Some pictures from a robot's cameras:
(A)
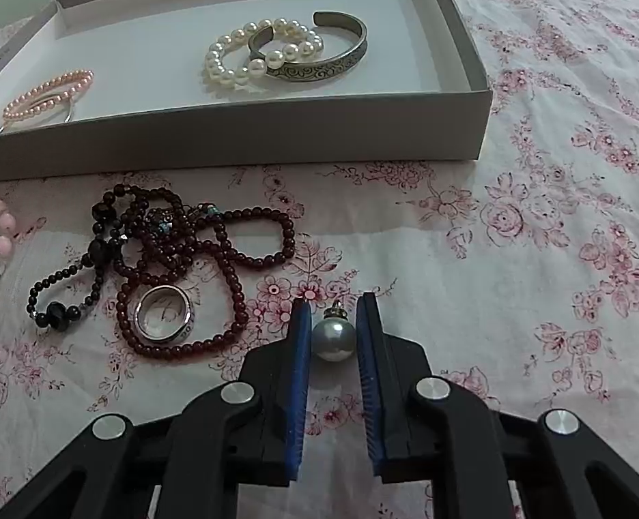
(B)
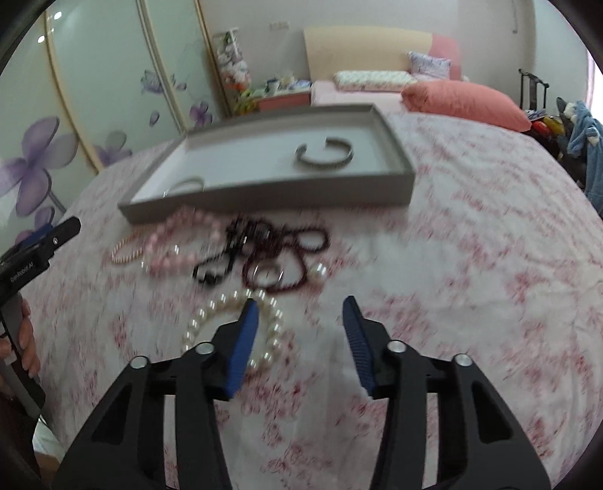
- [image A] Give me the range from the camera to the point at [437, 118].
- 14 cm.
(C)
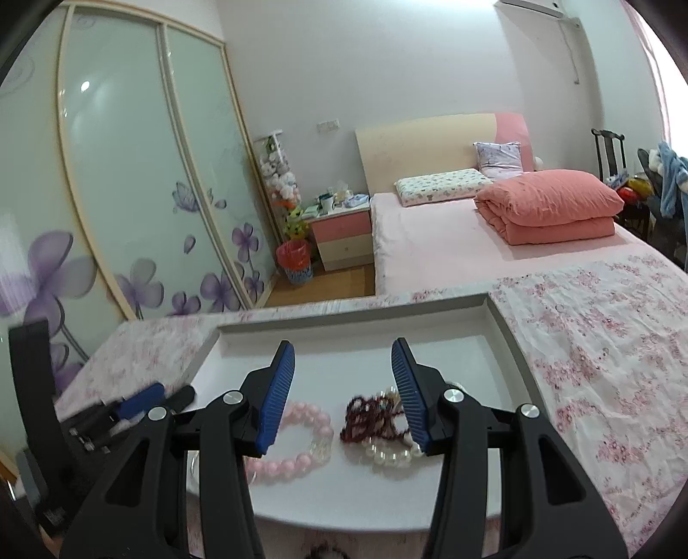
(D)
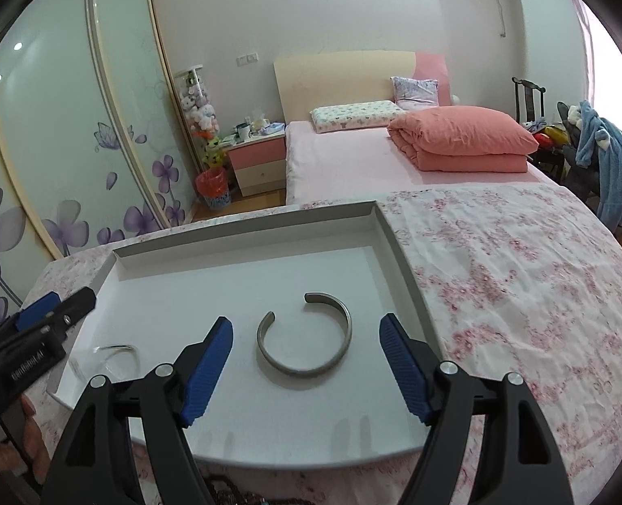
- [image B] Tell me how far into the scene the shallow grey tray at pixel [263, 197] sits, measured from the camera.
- 19 cm.
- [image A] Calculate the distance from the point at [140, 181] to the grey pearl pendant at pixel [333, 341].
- 12 cm.
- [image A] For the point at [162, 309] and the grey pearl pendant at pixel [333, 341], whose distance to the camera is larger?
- The point at [162, 309].
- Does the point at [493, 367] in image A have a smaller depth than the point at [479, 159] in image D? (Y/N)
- Y.
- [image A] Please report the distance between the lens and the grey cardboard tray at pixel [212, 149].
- 16 cm.
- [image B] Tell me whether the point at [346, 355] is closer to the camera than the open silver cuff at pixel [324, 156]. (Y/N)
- Y.
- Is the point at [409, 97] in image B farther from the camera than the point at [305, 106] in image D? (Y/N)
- N.
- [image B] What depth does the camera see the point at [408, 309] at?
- 13 cm.
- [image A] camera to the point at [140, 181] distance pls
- 17 cm.
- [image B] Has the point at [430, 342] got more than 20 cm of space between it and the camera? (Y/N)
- N.
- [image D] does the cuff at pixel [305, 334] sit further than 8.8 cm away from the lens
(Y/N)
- Y.
